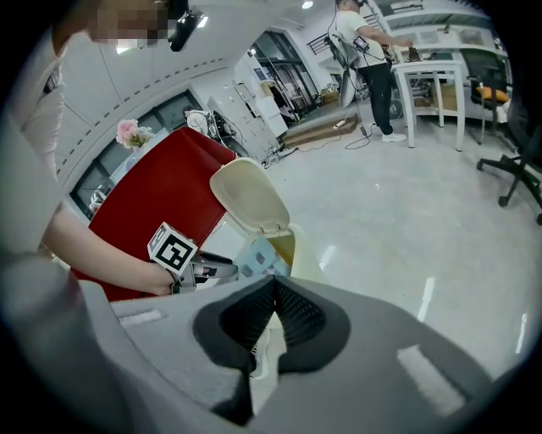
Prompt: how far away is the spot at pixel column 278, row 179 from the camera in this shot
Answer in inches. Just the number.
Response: 67.6

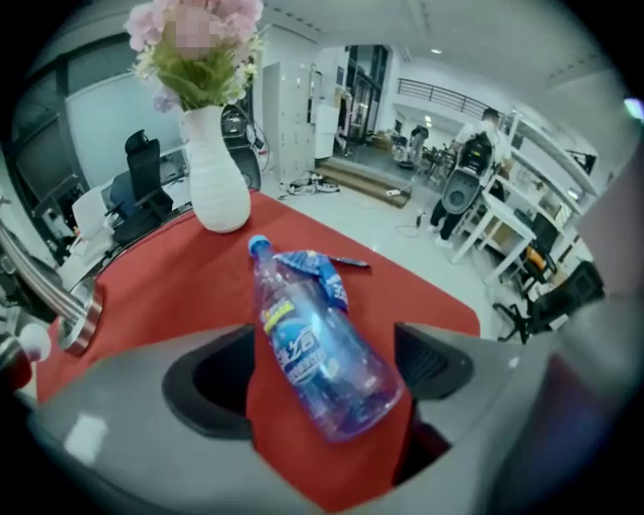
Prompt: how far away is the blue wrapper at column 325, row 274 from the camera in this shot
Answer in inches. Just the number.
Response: 5.9

